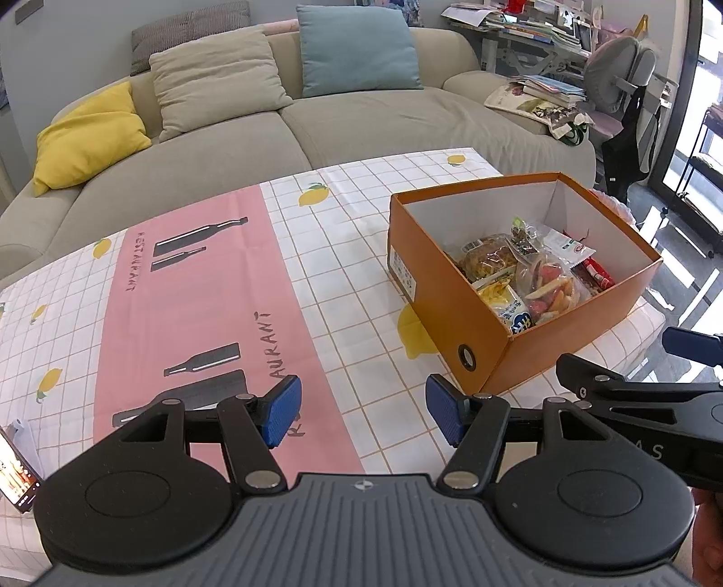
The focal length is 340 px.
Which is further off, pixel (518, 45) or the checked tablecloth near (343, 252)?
pixel (518, 45)
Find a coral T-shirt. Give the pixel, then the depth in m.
no coral T-shirt in view
